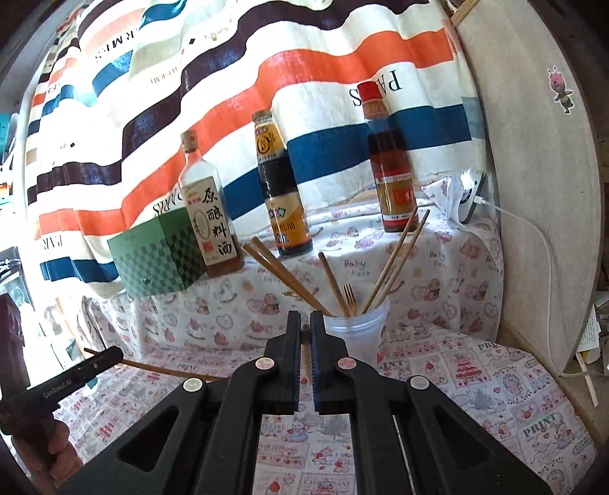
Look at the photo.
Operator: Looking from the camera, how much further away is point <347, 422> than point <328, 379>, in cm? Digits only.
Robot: 13.7
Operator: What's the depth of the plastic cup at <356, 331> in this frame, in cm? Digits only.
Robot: 25.0
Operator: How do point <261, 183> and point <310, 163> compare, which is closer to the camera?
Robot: point <310, 163>
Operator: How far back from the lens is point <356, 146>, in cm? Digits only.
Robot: 32.7
